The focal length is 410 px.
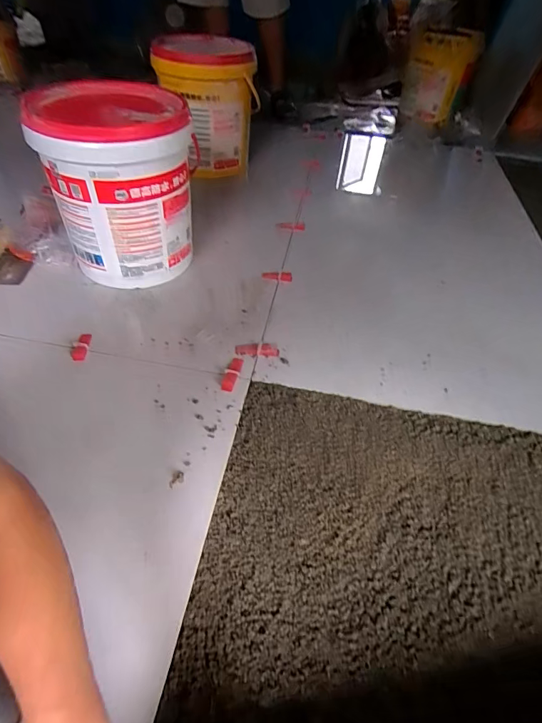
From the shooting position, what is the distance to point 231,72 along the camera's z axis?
1.163 metres

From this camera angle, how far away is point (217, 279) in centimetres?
97.6

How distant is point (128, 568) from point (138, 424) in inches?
9.11

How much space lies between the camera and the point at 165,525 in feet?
1.905

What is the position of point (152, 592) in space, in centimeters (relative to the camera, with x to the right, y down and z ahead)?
(-15.7, 30.5, 54.1)

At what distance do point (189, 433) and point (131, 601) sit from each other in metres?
0.255

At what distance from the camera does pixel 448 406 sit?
78.0cm

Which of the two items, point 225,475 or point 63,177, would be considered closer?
point 225,475

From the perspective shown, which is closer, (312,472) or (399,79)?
(312,472)

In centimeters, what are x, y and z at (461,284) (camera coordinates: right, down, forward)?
(57.7, -23.3, 124.5)

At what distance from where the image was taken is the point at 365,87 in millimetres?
2335

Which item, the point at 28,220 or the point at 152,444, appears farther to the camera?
the point at 28,220

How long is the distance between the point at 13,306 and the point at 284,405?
0.616 m

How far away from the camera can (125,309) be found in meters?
0.908

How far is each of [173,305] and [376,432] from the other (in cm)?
52.0

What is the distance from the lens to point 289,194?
1463 mm

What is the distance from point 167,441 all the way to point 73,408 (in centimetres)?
18.0

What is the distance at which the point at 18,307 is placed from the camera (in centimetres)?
87.1

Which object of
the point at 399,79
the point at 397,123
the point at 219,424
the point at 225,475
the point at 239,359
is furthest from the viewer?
the point at 399,79

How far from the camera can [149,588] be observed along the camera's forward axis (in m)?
0.543

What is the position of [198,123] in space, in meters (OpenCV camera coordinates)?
(-0.217, -0.714, 1.232)

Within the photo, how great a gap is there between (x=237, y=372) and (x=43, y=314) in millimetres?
440

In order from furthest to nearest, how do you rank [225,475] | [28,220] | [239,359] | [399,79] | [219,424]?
[399,79], [28,220], [239,359], [219,424], [225,475]
